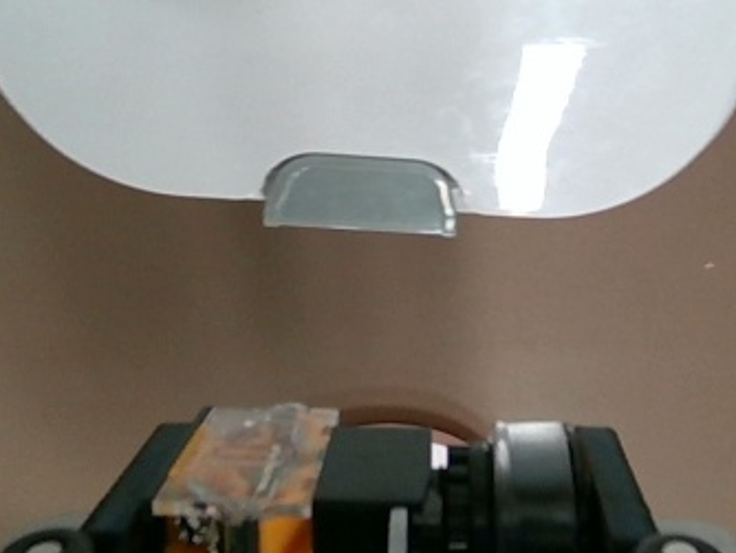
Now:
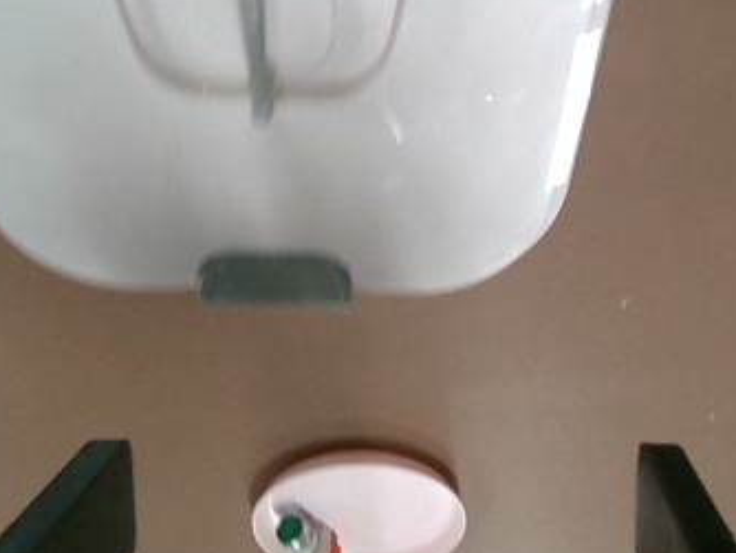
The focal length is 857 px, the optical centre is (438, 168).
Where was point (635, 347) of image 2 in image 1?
[714, 316]
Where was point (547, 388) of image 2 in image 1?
[609, 360]
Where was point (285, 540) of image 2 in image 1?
hidden
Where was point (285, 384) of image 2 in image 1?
[317, 344]
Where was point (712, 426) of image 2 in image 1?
out of view
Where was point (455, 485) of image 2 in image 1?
hidden
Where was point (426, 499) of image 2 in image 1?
hidden
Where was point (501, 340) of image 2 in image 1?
[566, 303]
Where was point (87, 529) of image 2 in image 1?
on the gripper
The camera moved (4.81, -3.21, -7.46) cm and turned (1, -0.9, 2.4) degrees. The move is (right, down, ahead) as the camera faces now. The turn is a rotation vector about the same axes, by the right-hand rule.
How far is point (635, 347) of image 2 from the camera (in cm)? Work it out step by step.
Same point in image 1: (714, 316)
Lens distortion: small
Without the rotation = (714, 316) rotated by (-1, 0.9, -2.4) degrees = (736, 320)
Disparity in x = 736 - 635 = 101 px
Pixels from centre = 736 - 438 = 298 px
Depth = (focal length · move right - pixels from centre · move ahead) / disparity = (857 · 4.81 - 298 · (-7.46)) / 101 = (4122.17 - (-2223.08)) / 101 = 6345.25 / 101 = 62.8 cm
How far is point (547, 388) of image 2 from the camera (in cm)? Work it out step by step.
Same point in image 1: (609, 360)
Lens distortion: small
Without the rotation = (609, 360) rotated by (-1, 0.9, -2.4) degrees = (632, 369)
Disparity in x = 632 - 547 = 85 px
Pixels from centre = 632 - 438 = 194 px
Depth = (focal length · move right - pixels from centre · move ahead) / disparity = (857 · 4.81 - 194 · (-7.46)) / 85 = (4122.17 - (-1447.24)) / 85 = 5569.41 / 85 = 65.5 cm
